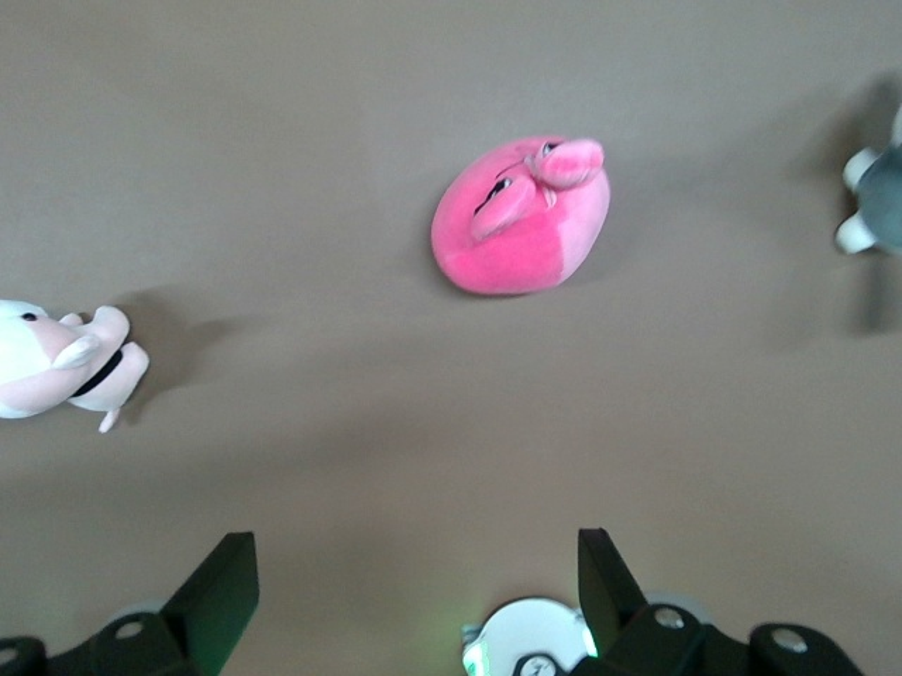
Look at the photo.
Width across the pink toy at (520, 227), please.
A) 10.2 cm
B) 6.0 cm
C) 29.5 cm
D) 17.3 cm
D) 17.3 cm

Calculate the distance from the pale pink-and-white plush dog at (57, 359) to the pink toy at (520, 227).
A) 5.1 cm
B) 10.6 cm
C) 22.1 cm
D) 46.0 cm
D) 46.0 cm

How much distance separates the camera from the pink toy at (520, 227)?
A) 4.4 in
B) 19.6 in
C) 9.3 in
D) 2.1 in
B) 19.6 in

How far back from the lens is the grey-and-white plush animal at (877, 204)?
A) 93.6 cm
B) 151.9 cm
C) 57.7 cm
C) 57.7 cm

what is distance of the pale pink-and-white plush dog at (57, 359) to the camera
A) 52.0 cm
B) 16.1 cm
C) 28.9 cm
A) 52.0 cm

